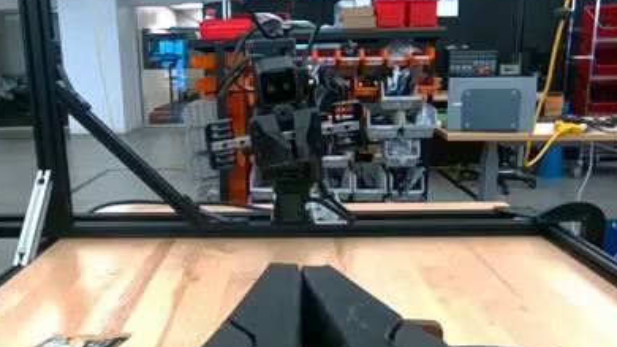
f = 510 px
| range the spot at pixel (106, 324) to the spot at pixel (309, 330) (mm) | 470 |
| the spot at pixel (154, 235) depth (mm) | 746 |
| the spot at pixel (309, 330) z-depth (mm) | 89 |
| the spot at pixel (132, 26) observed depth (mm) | 4735 |
